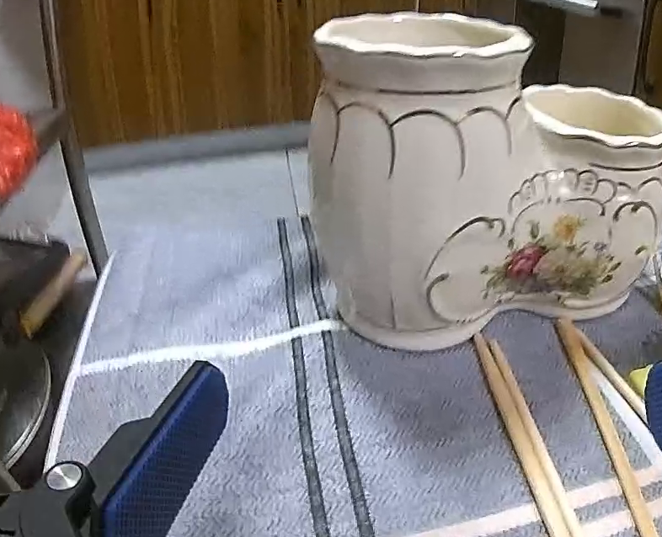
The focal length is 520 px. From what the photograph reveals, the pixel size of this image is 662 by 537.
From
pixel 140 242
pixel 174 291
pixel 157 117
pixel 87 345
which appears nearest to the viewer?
pixel 87 345

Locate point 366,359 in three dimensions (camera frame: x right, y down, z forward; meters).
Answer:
(0.015, 0.040, 0.227)

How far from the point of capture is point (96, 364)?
228 mm

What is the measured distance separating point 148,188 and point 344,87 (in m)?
1.508

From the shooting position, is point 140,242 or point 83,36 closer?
point 140,242

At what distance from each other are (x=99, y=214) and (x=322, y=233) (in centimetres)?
141.0

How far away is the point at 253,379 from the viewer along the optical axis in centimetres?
21.9

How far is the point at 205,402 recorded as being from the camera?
0.109 m

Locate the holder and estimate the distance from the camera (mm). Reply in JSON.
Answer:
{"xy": [482, 185], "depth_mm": 175}

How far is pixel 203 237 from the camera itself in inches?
12.32

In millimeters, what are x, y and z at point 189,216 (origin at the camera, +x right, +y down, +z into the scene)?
(-395, -135, 1393)

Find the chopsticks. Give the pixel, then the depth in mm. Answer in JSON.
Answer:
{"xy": [561, 513], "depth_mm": 152}

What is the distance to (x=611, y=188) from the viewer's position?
0.188m

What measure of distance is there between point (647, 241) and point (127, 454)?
21.6cm

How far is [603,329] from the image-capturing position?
0.228m

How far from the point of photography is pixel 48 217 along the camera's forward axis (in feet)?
4.637

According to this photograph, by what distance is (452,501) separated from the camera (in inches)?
6.50

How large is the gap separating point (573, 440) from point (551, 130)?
0.412 ft
